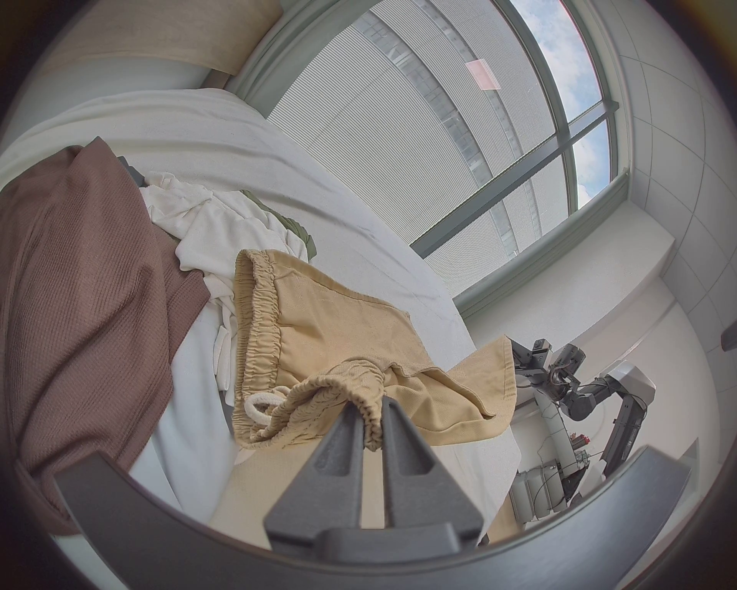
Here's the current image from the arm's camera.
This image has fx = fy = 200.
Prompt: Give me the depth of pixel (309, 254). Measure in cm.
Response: Looks like 33.1 cm.

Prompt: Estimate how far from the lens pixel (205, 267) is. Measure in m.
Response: Around 0.153 m.

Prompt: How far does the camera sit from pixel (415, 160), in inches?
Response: Estimated at 41.7 in.

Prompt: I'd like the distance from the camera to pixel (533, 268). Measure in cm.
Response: Roughly 158.3 cm from the viewpoint.

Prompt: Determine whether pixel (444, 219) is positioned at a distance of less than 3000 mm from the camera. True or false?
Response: true

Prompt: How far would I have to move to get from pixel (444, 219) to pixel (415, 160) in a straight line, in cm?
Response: Just about 51.8 cm.

